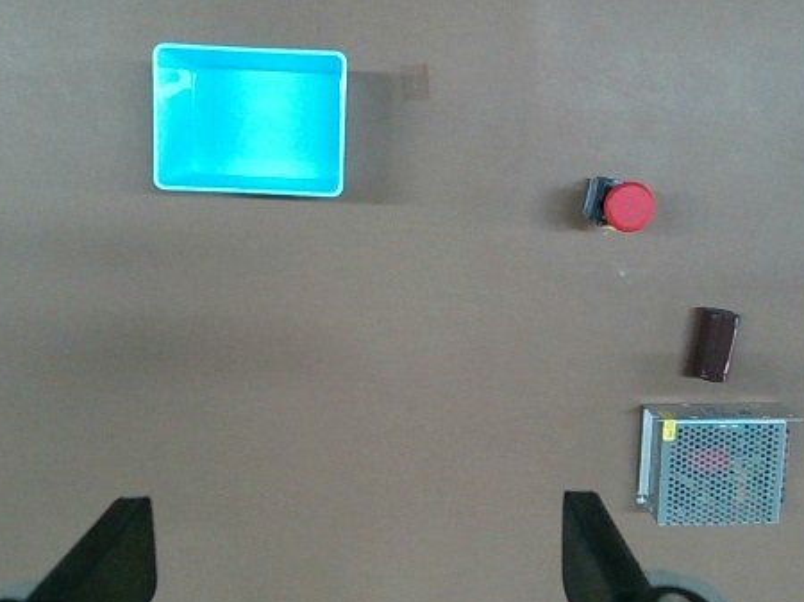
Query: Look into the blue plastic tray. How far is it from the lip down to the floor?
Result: 68 millimeters
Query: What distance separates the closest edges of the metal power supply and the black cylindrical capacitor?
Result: 26 millimeters
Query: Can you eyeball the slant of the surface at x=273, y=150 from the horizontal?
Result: 0°
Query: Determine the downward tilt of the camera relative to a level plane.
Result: 77°
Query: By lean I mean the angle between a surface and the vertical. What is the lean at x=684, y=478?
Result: 88°
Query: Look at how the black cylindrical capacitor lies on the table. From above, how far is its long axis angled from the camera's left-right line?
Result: 82°
